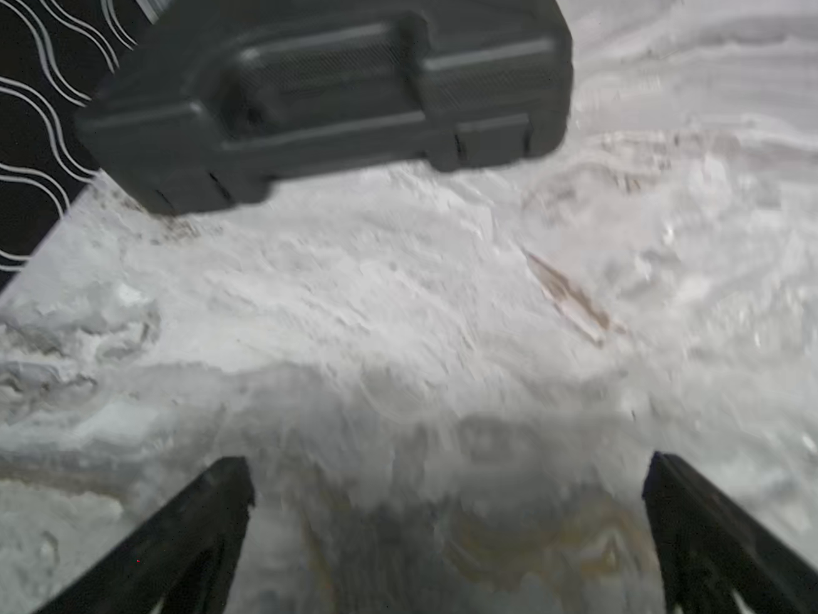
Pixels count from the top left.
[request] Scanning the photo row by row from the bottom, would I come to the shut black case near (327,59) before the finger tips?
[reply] No.
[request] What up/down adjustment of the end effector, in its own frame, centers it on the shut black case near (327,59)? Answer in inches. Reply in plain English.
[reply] For the arm to point straight at the shut black case near (327,59), its up/down shift in the tool frame is 2.8 inches up.
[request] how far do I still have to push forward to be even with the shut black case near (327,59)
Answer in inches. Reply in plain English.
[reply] The forward offset of the shut black case near (327,59) from the gripper's fingertips along the approach axis is 6.5 inches.
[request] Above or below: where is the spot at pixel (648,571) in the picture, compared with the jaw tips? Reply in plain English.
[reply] The spot at pixel (648,571) appears below the jaw tips in the picture.
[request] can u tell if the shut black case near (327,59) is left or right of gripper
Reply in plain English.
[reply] With respect to the fingers, the shut black case near (327,59) is located on the left.
